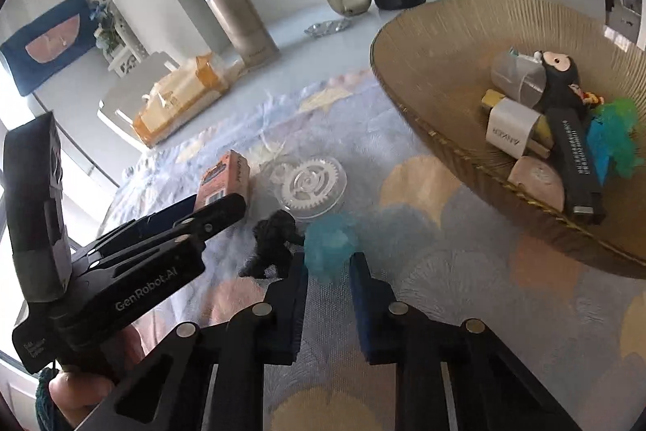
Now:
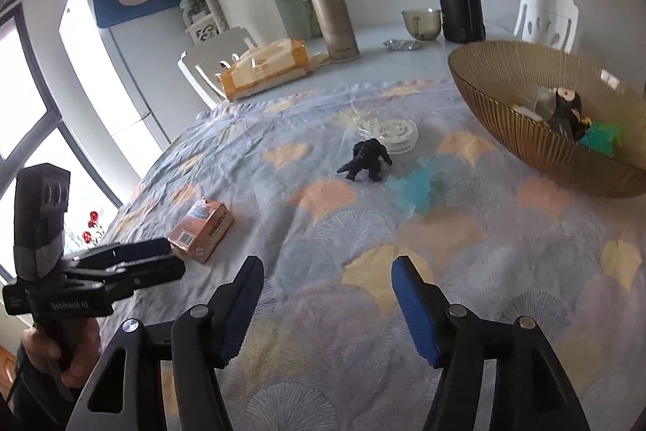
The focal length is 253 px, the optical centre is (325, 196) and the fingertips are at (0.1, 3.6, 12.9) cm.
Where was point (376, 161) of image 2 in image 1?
[283, 249]
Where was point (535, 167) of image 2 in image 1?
[527, 228]
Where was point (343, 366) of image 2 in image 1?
out of view
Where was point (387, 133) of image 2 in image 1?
[300, 192]
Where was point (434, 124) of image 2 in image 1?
[372, 150]
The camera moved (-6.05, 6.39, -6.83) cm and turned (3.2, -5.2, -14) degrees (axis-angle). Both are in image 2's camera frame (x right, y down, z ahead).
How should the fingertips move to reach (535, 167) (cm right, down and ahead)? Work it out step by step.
Match in image 1: (527, 228)
Lens distortion: too large to triangulate
Depth by eye: about 13.8 cm
Right of the camera: about 15.6 cm
Down from the camera: about -2.1 cm
From the fingertips = (right, down, depth) - fingertips = (15.6, -2.1, 13.8) - (0.1, 3.6, 12.9) = (15.5, -5.7, 0.9) cm
Would closing now pinch that exact spot? no
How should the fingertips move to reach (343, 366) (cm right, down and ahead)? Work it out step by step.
Match in image 1: out of view, so can't triangulate
Depth by eye: about 11.4 cm
Right of the camera: about 1.0 cm
Down from the camera: about 9.2 cm
From the fingertips = (right, down, depth) - fingertips = (1.0, 9.2, 11.4) - (0.1, 3.6, 12.9) = (0.9, 5.6, -1.5) cm
Would closing now pinch that exact spot? no
